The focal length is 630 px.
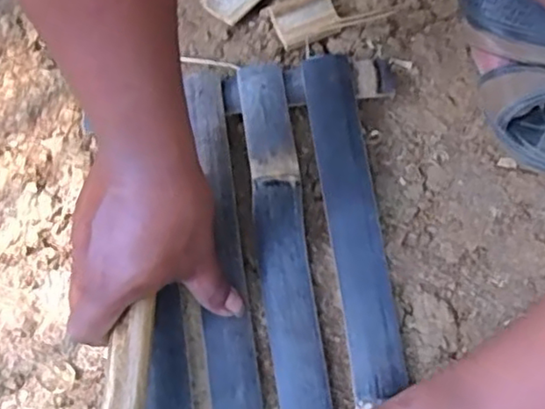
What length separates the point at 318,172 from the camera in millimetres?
472

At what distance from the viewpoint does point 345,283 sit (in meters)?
0.43

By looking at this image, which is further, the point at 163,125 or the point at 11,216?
the point at 11,216

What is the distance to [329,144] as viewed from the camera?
475mm

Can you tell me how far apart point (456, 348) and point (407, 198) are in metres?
0.11

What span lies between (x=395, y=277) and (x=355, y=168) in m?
0.08

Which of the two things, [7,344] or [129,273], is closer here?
[129,273]

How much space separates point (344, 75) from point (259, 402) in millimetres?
250

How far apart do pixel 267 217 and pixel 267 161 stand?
4.3cm

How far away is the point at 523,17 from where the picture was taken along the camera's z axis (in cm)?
48.9

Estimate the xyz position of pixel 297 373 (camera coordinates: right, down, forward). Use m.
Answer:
(0.016, 0.112, 0.409)

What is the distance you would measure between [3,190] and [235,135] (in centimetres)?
18.2

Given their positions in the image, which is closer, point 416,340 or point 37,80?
point 416,340

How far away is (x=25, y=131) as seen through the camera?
1.622ft

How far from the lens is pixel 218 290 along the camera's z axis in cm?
40.1

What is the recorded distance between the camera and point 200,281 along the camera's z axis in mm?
391

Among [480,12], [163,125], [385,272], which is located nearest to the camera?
[163,125]

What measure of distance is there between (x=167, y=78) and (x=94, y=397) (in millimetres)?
222

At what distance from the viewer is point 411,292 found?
444 mm

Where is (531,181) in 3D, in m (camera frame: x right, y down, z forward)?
(0.190, -0.015, 0.483)

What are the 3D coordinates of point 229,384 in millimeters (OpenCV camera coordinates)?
(-28, 118, 401)

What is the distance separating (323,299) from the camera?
44.2 centimetres

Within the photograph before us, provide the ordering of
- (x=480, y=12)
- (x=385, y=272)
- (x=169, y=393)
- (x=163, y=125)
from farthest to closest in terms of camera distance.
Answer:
(x=480, y=12)
(x=385, y=272)
(x=169, y=393)
(x=163, y=125)
